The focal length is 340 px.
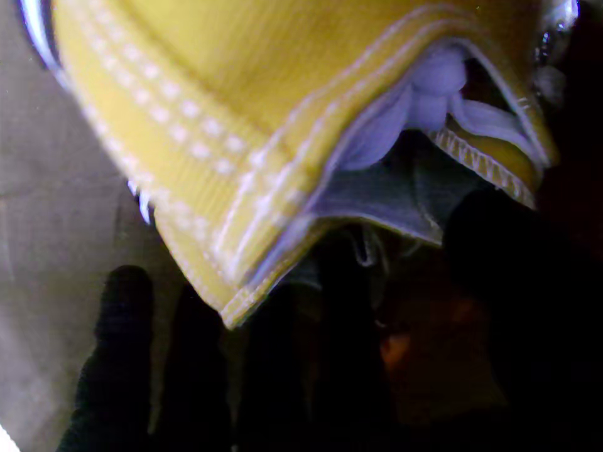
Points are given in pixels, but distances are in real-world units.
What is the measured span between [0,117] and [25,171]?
0.069ft

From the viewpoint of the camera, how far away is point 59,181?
109mm

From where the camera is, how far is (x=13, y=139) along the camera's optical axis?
88 mm

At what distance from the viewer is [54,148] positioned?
9.9 centimetres

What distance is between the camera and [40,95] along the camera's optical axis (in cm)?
8.4

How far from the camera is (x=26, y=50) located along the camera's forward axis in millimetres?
75

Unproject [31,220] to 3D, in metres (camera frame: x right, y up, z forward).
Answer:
(-0.095, 0.002, 0.114)

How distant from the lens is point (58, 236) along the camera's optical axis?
0.424 ft

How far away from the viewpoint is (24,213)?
0.110m

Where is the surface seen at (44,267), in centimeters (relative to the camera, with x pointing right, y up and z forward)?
(-10.8, -1.8, 13.8)

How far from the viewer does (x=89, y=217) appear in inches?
5.20

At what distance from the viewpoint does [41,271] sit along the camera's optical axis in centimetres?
13.9

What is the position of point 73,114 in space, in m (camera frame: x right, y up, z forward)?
(-0.066, 0.032, 0.095)
